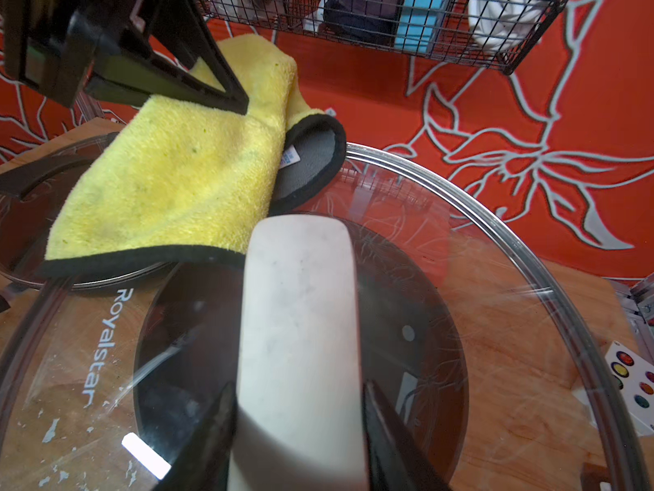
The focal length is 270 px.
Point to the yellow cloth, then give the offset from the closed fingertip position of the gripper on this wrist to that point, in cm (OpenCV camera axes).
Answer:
[180, 182], offset (-7.7, -8.3, 5.6)

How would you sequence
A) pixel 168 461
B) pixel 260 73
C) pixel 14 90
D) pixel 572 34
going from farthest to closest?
pixel 14 90 → pixel 572 34 → pixel 260 73 → pixel 168 461

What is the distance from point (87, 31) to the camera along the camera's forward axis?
0.353ft

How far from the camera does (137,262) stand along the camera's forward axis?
5.33 inches

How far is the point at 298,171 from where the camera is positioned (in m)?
0.21

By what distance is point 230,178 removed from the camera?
164mm

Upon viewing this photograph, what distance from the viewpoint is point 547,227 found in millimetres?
495

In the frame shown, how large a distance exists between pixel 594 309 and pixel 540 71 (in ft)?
1.08

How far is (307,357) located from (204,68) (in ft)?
0.57

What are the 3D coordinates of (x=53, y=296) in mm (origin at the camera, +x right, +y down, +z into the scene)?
(-163, 29, 149)

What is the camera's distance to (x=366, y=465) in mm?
76

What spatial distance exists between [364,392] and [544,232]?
55.0 centimetres

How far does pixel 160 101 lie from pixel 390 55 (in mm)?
367

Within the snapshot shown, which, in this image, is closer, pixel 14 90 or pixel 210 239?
pixel 210 239

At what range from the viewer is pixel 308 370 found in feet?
0.27

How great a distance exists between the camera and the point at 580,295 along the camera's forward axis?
46.4 centimetres

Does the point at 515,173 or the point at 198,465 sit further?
the point at 515,173

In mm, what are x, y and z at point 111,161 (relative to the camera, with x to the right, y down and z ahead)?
(-118, -43, 139)
